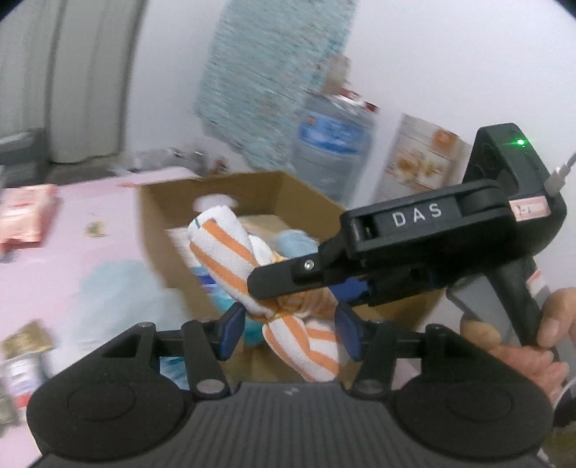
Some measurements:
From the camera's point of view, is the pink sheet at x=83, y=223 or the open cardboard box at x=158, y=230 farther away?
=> the pink sheet
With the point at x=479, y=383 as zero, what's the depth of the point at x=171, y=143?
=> 191.4 centimetres
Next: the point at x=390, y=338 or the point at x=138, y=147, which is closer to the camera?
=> the point at x=390, y=338
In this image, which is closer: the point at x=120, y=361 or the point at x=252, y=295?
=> the point at x=120, y=361
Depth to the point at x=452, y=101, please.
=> 64.6 centimetres
